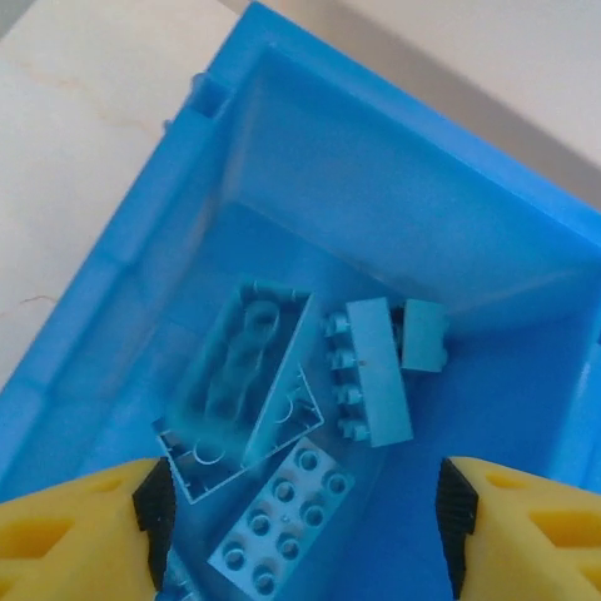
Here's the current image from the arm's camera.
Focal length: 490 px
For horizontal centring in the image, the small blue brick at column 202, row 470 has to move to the right.
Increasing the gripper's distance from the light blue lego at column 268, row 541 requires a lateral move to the right.
